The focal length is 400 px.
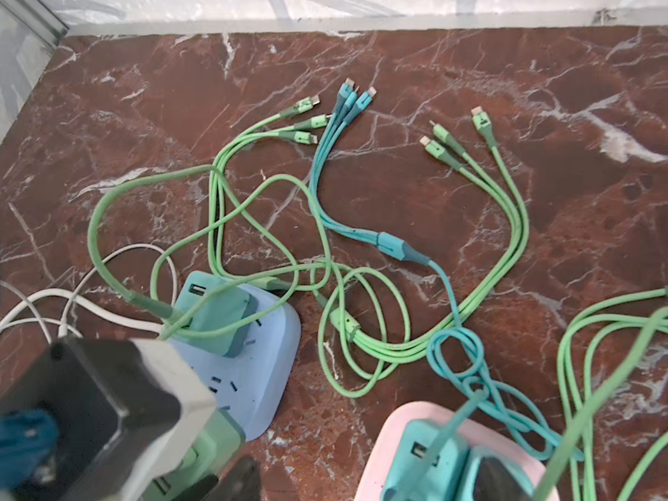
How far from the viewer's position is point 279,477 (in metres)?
0.272

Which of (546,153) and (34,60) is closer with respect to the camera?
(546,153)

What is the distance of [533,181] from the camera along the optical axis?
0.907ft

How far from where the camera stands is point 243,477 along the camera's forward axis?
8.6cm

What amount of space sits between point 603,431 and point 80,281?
0.436 m

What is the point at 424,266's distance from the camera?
284mm

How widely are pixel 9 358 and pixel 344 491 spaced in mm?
344

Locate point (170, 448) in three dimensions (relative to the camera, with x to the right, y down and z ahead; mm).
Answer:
(-46, 53, 118)

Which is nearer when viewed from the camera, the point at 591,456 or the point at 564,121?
the point at 591,456

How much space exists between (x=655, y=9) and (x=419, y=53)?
0.189m

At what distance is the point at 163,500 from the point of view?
192 millimetres

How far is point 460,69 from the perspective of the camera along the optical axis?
330 mm

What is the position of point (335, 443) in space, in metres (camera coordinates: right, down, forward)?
(0.002, 0.120, 0.266)

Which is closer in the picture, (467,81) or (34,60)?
(467,81)

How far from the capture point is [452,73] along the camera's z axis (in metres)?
0.332

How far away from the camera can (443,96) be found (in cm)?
32.7

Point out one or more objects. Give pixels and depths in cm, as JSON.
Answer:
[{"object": "teal plugs", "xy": [414, 473], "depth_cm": 17.3}]

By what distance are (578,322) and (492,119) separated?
0.157 metres
